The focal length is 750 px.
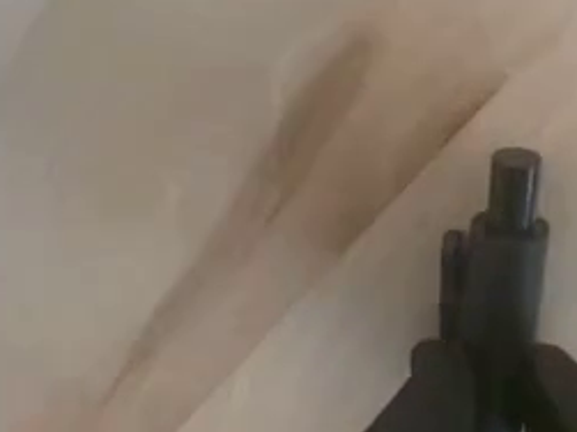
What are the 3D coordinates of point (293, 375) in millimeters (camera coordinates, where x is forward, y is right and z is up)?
(110, 1, -24)

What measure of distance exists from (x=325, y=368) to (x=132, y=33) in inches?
2.06

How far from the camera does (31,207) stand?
10.2cm

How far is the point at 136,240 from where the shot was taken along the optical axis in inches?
4.04

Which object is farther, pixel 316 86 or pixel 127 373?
pixel 127 373

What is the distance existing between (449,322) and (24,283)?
58mm

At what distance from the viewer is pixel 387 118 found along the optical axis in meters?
0.092

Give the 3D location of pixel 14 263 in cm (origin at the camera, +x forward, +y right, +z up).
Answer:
(10.6, -3.6, -0.7)

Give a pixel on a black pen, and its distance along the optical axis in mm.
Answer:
(509,230), 89 mm

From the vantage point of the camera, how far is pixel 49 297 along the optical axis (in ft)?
0.354

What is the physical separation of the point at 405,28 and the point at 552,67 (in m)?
0.018

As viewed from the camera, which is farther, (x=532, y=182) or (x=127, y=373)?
(x=127, y=373)

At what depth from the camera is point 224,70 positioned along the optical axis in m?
0.092

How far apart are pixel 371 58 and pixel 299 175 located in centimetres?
1.7

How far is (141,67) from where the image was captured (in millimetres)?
93

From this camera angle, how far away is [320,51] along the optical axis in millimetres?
90

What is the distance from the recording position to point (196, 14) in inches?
3.52
